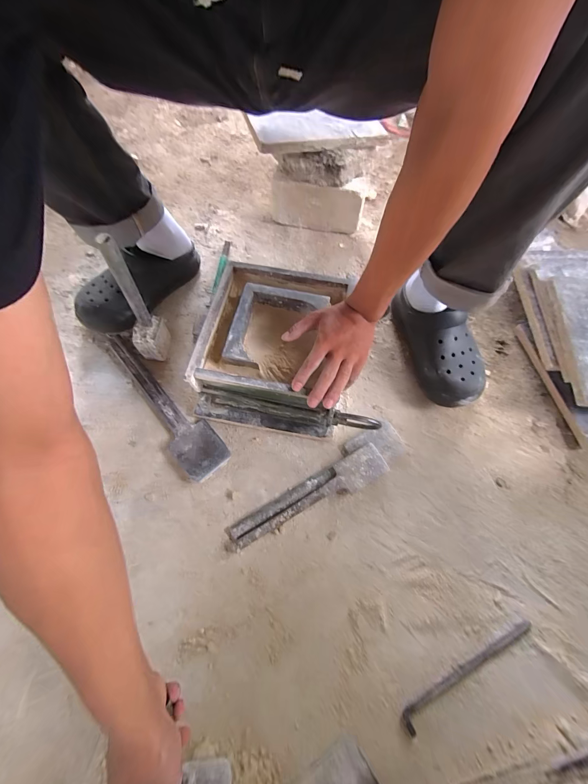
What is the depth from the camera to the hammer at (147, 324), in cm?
48.7
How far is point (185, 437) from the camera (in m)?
0.538
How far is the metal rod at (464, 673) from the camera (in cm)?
43.6
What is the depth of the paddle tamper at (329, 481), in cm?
50.9
